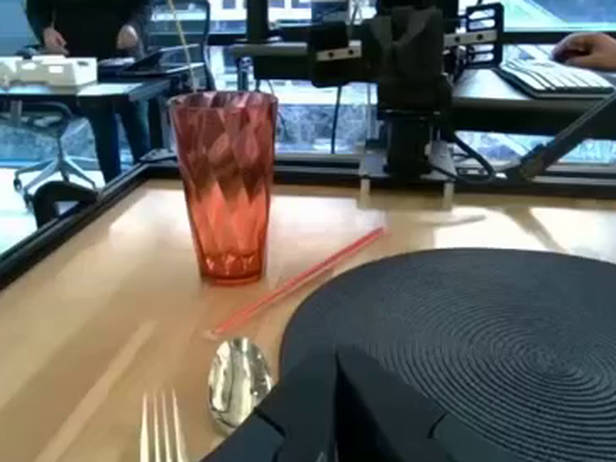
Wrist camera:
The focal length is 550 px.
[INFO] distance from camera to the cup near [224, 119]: 444 millimeters
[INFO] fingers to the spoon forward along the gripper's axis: 215 millimeters
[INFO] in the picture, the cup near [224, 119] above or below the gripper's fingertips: above
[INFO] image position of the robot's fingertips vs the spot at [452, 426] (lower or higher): higher
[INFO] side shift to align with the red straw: 40 millimeters left
